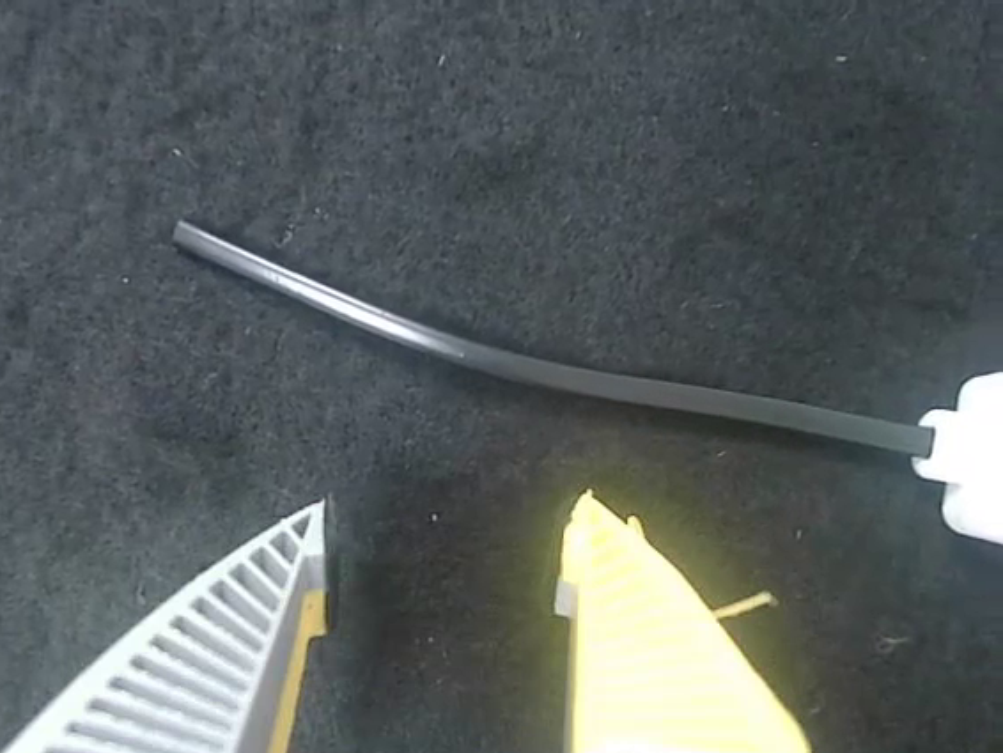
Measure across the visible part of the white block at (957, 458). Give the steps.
True size ≈ 2.2 cm
Edges: (957, 395), (957, 532)
Apparent size = 532 - 395 = 137 px
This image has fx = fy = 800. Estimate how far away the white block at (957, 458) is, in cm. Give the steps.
Depth = focal length * true size / apparent size = 800 * 2.2 / 137 = 12.8 cm
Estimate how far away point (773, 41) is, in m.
0.14
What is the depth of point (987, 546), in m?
0.14
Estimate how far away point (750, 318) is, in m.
0.14
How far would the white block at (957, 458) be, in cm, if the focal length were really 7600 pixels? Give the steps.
Depth = focal length * true size / apparent size = 7600 * 2.2 / 137 = 122.0 cm
